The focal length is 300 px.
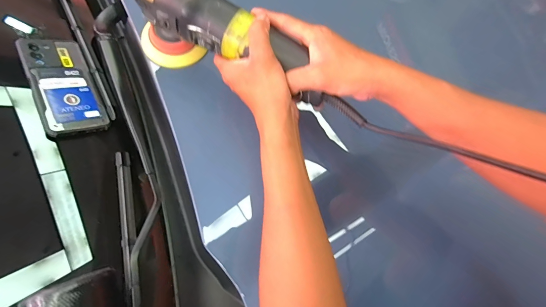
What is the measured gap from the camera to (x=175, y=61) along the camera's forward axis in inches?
17.18

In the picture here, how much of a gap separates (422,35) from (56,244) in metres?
2.318

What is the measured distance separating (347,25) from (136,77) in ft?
5.741

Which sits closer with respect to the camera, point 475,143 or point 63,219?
point 475,143

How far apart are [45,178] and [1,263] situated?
0.560 m

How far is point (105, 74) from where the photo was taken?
449mm

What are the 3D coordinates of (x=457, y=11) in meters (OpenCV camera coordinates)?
(0.830, -0.641, 1.365)

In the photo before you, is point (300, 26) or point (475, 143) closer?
point (475, 143)

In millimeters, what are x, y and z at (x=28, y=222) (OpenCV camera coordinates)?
(-1332, 377, 1563)

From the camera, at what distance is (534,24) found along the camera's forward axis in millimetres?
1090

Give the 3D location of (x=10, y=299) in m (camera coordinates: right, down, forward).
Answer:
(-1.021, 0.569, 1.118)

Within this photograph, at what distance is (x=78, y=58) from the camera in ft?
1.429

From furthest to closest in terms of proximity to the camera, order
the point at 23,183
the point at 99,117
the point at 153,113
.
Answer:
the point at 23,183 > the point at 153,113 > the point at 99,117

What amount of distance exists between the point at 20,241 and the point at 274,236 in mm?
1786

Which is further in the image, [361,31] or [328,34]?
[361,31]

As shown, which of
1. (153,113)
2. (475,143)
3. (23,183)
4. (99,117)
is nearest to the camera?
(475,143)

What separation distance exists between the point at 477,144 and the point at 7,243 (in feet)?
6.308

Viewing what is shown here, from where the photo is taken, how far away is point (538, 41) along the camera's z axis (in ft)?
3.748

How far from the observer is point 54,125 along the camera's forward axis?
1.218 feet

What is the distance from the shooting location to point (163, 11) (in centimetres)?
34.5

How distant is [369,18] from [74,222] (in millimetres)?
2106

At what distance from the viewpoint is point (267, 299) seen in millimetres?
283

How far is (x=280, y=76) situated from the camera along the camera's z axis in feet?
1.060
